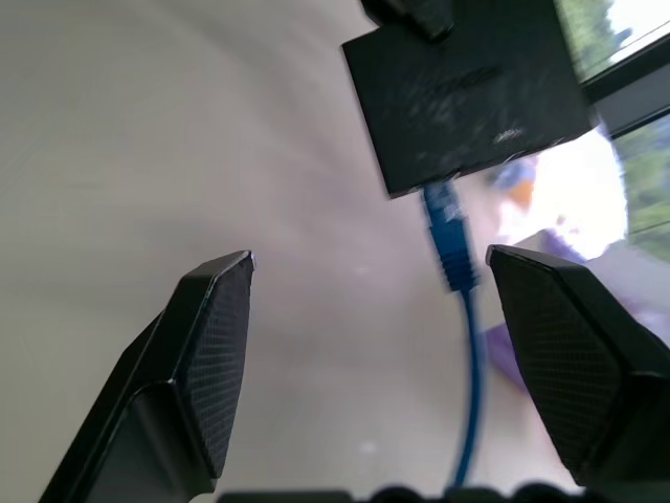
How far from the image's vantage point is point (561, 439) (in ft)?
0.24

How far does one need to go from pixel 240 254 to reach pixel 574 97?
100mm

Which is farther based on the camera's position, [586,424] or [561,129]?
[561,129]

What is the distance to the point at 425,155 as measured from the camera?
11.9 cm

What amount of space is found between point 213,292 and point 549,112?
0.335 ft

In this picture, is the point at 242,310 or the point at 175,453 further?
the point at 242,310

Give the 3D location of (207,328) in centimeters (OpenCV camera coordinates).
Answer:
(-2.0, 1.3, 6.9)

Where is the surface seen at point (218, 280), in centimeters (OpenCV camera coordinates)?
(-2.1, 0.5, 7.7)

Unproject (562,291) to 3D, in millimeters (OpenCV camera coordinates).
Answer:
(41, 7, 72)

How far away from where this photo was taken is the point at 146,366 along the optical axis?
0.203ft

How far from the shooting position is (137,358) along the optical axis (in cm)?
6.4

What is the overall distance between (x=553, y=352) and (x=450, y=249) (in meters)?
0.04

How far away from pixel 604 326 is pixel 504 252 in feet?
0.12

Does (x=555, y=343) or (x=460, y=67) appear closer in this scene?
(x=555, y=343)

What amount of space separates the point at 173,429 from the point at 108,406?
1.0cm

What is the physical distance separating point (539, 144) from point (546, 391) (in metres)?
0.07

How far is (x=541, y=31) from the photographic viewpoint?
0.11 metres

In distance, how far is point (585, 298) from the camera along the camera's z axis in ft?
0.23

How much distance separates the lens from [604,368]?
2.44 inches

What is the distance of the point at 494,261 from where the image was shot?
0.336 feet

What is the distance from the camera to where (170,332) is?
0.07 m
